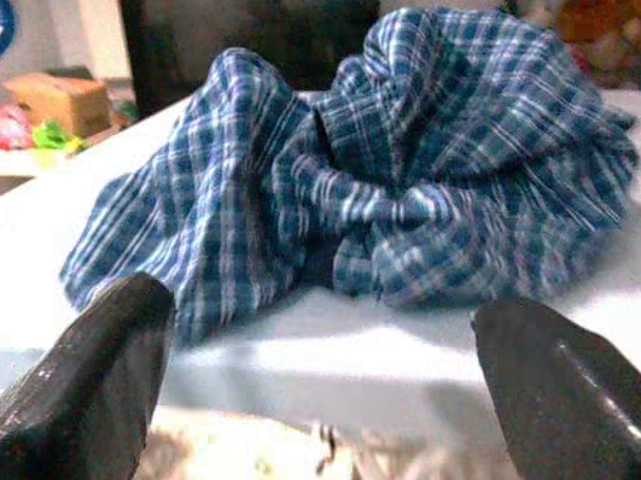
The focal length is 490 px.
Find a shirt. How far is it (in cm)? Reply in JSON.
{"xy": [383, 157], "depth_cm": 24.4}
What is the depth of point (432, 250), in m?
0.208
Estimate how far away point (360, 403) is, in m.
0.204
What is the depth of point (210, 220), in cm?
22.4
